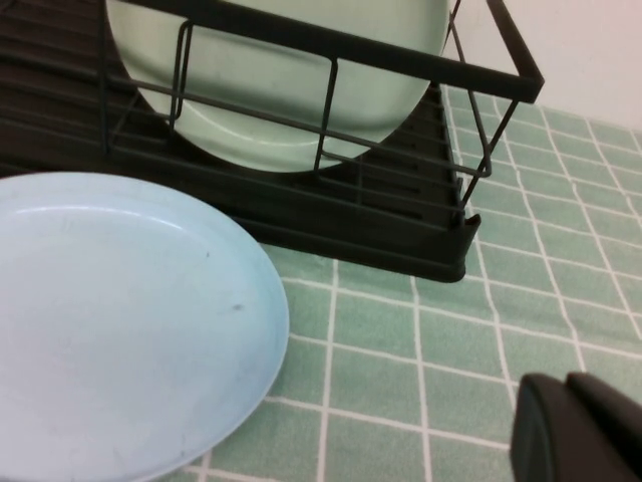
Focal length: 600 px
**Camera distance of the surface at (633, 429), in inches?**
3.6 inches

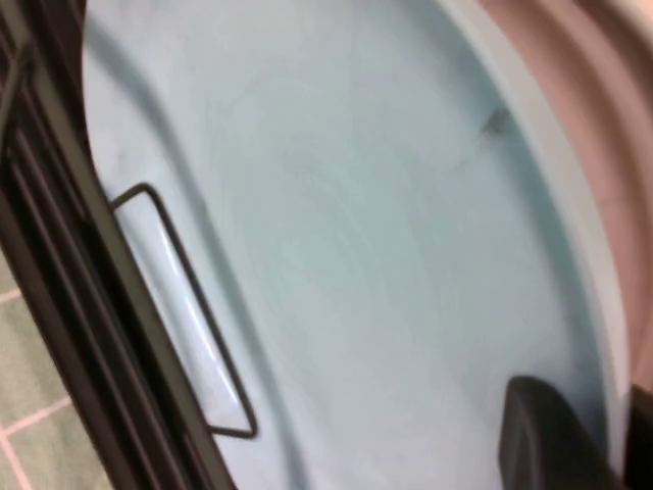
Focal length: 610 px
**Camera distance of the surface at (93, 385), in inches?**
10.6 inches

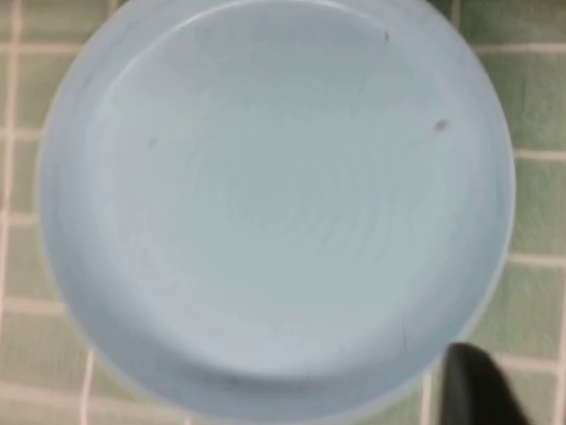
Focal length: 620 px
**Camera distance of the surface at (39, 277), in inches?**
12.2 inches

